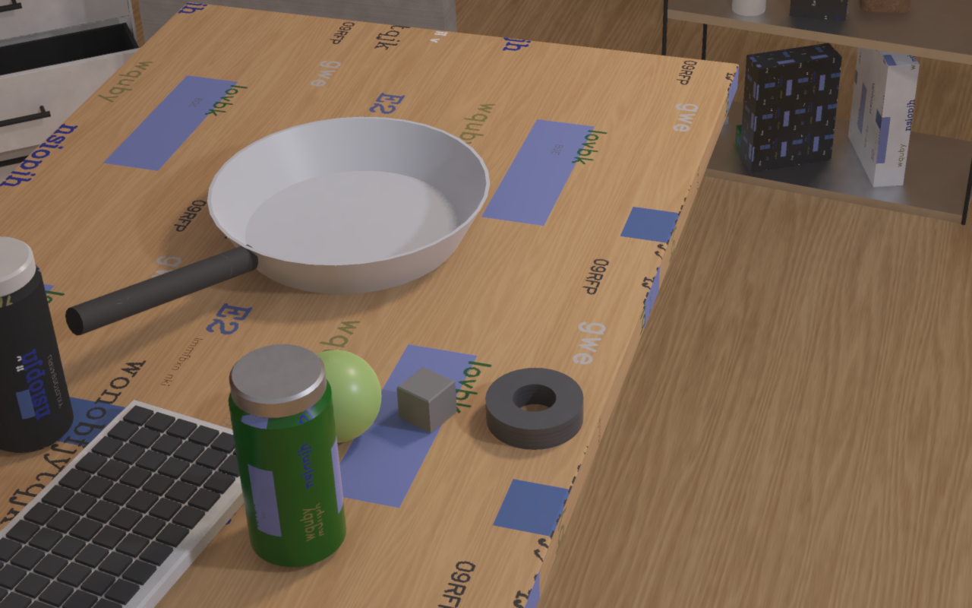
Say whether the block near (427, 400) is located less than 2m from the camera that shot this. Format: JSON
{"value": true}
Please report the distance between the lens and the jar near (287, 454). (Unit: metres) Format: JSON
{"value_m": 1.03}
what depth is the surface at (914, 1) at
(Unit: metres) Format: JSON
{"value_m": 2.96}
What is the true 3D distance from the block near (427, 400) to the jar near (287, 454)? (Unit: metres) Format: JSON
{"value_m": 0.18}
